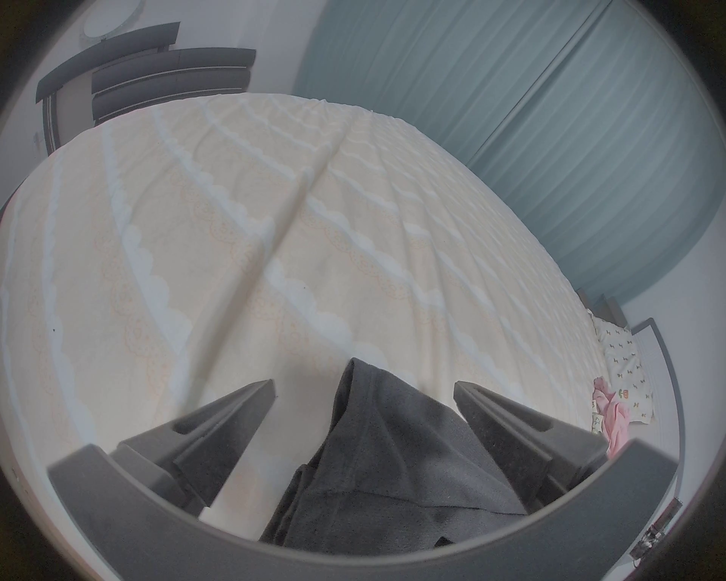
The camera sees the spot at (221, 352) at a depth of eight centimetres.
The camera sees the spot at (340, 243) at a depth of fifteen centimetres.
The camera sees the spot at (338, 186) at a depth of twenty centimetres.
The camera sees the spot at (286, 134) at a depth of twenty-three centimetres.
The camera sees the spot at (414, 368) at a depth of twelve centimetres.
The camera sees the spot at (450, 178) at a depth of forty-six centimetres.
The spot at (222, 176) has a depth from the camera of fourteen centimetres.
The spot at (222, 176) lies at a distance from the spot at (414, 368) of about twenty-three centimetres.
